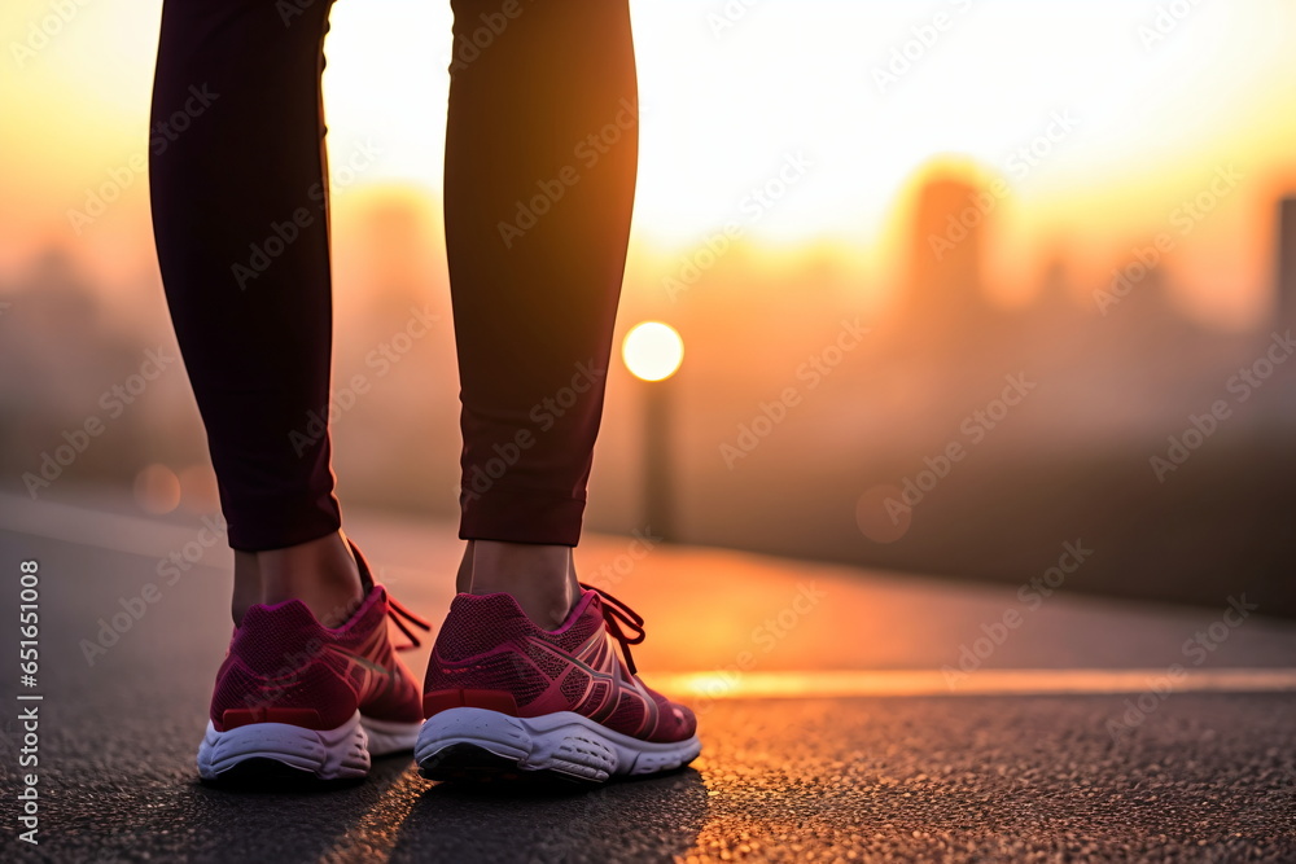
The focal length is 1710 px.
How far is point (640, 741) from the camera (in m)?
1.171
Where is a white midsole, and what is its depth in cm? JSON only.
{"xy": [552, 744], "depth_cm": 109.1}
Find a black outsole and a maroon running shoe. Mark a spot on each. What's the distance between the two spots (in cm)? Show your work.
Black outsole: pixel (494, 771), depth: about 108.0 cm
Maroon running shoe: pixel (544, 696), depth: about 110.0 cm
Difference across the image: about 5.4 cm
Depth difference = 110.0 - 108.0 = 2.0 cm
Total distance = sqrt(difference across the image^2 + depth difference^2) = sqrt(5.4^2 + 2.0^2) = 5.8 cm
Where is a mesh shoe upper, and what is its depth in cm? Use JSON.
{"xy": [546, 669], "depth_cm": 110.8}
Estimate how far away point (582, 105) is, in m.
1.128
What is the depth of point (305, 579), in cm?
113.7
